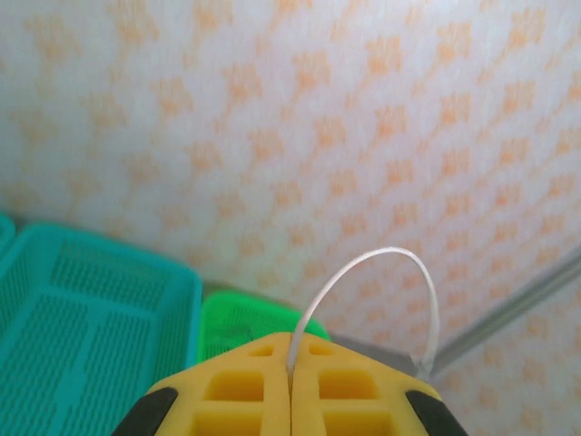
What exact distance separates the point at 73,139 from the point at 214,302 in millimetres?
322

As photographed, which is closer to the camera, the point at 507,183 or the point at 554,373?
the point at 507,183

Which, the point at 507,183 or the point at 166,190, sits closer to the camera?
the point at 166,190

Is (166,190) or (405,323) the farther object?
(405,323)

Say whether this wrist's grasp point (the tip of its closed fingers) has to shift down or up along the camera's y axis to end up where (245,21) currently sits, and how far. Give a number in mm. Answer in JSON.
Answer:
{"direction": "up", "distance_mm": 270}

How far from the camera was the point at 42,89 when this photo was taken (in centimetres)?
44.5

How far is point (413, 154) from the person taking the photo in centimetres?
56.1

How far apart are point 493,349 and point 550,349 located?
12.3cm

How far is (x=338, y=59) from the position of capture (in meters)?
0.461

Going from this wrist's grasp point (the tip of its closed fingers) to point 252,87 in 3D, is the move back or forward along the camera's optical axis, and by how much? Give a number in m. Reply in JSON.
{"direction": "forward", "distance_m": 0.379}

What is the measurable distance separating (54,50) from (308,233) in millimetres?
447

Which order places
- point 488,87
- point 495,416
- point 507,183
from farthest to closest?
point 495,416
point 507,183
point 488,87

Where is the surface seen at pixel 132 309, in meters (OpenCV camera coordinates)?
(-0.258, 0.151, 0.595)

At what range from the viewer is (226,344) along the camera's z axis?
639 mm

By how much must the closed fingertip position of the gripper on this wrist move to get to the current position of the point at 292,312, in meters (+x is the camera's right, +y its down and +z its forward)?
(0.011, 0.140, 0.578)

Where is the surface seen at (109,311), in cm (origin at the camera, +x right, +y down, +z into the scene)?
(-28.6, 14.9, 57.5)

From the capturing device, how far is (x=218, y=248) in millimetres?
639

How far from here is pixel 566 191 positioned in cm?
64.1

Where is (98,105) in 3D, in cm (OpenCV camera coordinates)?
(-24.6, -14.8, 46.5)

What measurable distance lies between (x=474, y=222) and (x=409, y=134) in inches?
9.79

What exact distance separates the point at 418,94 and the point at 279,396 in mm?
520

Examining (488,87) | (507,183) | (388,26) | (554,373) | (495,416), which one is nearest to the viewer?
(388,26)

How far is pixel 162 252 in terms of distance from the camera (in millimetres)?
630

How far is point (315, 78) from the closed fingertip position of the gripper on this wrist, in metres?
0.441

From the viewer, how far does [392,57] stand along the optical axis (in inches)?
18.34

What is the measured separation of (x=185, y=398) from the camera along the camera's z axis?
6.2 cm
